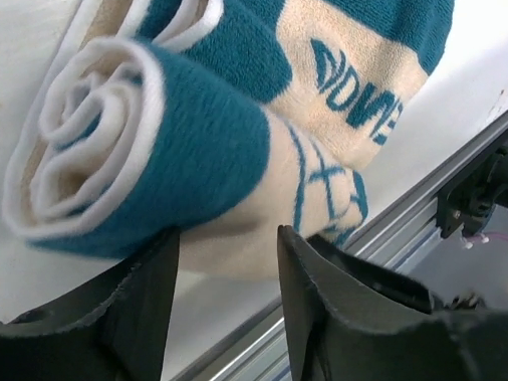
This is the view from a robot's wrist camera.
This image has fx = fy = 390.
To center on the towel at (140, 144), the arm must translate left.
